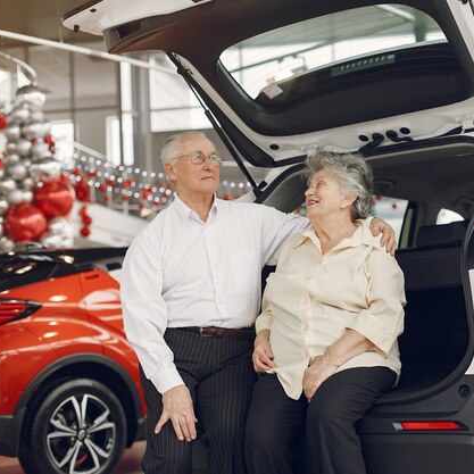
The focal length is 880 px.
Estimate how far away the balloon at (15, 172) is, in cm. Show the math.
Opposite edges: (6, 171), (27, 171)
Actual size ≈ 24.3 cm
Size in the image = 27 − 6 = 21 px
Distance from the camera = focal length × actual size ÷ size in the image = 880 × 24.3 ÷ 21 = 1018.3 cm
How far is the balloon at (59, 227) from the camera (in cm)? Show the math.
Opposite edges: (48, 227), (73, 227)
Actual size ≈ 28.5 cm
Size in the image = 73 − 48 = 25 px
Distance from the camera = focal length × actual size ÷ size in the image = 880 × 28.5 ÷ 25 = 1003.2 cm
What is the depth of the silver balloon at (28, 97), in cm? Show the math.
Opposite edges: (15, 95), (45, 95)
Actual size ≈ 35.3 cm
Size in the image = 45 − 15 = 30 px
Distance from the camera = focal length × actual size ÷ size in the image = 880 × 35.3 ÷ 30 = 1035.5 cm
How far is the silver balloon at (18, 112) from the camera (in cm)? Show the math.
Opposite edges: (8, 115), (29, 114)
Actual size ≈ 23.9 cm
Size in the image = √((29 − 8)² + (115 − 114)²) = 21 px
Distance from the camera = focal length × actual size ÷ size in the image = 880 × 23.9 ÷ 21 = 1001.5 cm
